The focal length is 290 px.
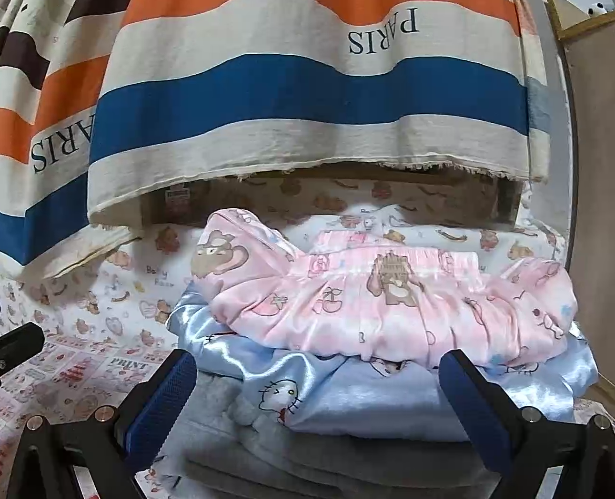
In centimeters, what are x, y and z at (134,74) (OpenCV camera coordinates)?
(-16.1, -16.4, 20.0)

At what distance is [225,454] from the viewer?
137 millimetres

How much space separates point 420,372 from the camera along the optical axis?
0.118m

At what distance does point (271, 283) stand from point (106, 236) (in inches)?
10.44

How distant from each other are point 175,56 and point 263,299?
246 mm

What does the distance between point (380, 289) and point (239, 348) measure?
82 mm

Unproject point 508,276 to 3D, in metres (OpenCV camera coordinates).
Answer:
(0.137, 0.017, 0.165)

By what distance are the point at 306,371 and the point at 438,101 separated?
0.854 feet

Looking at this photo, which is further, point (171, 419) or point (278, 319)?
point (278, 319)

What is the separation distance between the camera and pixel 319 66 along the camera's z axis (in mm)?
247

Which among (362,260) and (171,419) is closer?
(171,419)

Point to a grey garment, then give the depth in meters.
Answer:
[318, 474], 0.118 meters

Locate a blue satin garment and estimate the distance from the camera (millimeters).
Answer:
(366, 388), 119 millimeters

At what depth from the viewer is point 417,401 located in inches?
4.35

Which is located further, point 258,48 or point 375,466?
point 258,48

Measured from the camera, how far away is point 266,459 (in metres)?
0.134

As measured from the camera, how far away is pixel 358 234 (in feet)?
0.651

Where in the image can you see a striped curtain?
(309, 89)

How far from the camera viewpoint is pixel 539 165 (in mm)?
237

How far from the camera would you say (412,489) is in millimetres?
98
